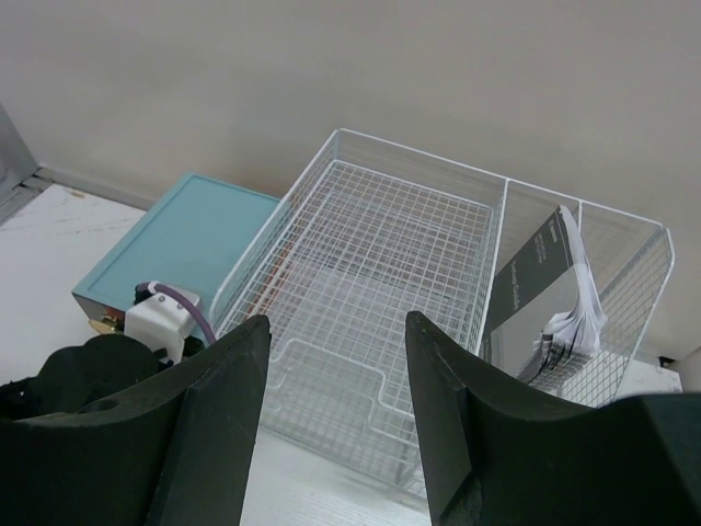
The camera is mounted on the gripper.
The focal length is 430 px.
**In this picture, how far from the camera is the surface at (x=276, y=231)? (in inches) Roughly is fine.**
I'd say 22 inches.

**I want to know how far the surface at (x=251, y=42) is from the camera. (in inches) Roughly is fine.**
It's about 20 inches away.

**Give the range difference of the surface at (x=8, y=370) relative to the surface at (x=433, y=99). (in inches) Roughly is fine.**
Looks like 3 inches.

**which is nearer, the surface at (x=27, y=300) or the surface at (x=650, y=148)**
I'd say the surface at (x=650, y=148).

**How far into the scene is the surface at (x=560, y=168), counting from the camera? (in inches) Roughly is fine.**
I'd say 19 inches.

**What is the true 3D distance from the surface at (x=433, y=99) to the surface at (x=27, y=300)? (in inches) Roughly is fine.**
Close to 25 inches.

